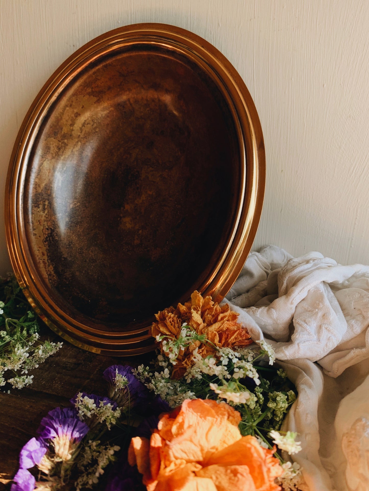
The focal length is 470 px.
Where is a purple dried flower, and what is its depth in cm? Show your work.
Position in the image: (62, 431)
Edges: (55, 408), (71, 456)
Size in the image = sqrt((71 - 55)**2 + (456 - 408)**2) = 51 px
True size ~ 3.4 cm
Distance = focal length * true size / size in the image = 470 * 3.4 / 51 = 31.3 cm
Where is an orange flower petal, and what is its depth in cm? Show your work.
Position in the image: (201, 430)
Edges: (162, 454), (236, 411)
Size in the image = sqrt((236 - 162)**2 + (454 - 411)**2) = 86 px
True size ~ 5.0 cm
Distance = focal length * true size / size in the image = 470 * 5.0 / 86 = 27.3 cm
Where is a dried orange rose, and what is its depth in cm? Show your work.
Position in the image: (202, 324)
Edges: (151, 331), (244, 327)
Size in the image = sqrt((244 - 151)**2 + (331 - 327)**2) = 93 px
True size ~ 7.2 cm
Distance = focal length * true size / size in the image = 470 * 7.2 / 93 = 36.4 cm
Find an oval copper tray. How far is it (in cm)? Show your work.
Position in the image: (133, 185)
Edges: (79, 345), (184, 31)
Size in the image = sqrt((184 - 79)**2 + (345 - 31)**2) = 331 px
True size ~ 31.2 cm
Distance = focal length * true size / size in the image = 470 * 31.2 / 331 = 44.3 cm
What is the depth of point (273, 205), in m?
0.47
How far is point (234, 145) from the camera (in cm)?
39.9
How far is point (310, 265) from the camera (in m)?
0.40
